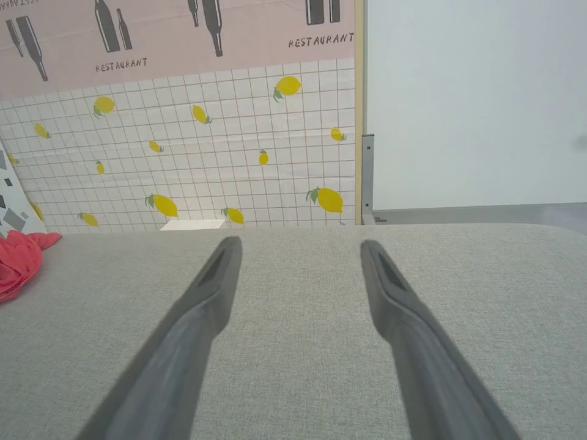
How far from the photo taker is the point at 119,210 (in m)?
1.129

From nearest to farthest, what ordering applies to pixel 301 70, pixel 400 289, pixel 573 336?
pixel 400 289
pixel 573 336
pixel 301 70

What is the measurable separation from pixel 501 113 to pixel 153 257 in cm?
111.6

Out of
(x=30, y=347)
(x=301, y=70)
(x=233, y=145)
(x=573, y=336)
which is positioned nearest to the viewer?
(x=573, y=336)

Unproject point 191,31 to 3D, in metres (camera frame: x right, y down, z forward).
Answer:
(-0.282, -0.524, 0.824)

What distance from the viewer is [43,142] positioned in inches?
40.78

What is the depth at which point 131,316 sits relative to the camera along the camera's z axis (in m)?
0.332

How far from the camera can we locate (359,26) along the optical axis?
2.501 ft

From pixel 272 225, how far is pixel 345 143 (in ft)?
1.222

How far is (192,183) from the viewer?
3.395 ft

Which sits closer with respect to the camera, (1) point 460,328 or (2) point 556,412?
(2) point 556,412

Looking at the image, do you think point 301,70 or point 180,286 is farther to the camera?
point 301,70

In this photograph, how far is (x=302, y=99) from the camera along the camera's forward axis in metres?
0.870

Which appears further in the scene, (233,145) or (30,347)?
(233,145)

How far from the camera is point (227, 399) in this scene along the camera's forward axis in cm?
24.0

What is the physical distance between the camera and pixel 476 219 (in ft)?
3.773

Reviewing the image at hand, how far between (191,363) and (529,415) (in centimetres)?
26.1

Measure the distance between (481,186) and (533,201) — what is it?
0.204m

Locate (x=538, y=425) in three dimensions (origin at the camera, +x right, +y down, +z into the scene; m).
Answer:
(0.171, 0.144, 0.204)

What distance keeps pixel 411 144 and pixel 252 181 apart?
571mm

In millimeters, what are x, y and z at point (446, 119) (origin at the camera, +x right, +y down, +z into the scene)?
(518, -339, 1012)

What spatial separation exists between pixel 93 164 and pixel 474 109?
131.4 cm

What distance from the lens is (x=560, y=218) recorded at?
110.1 cm
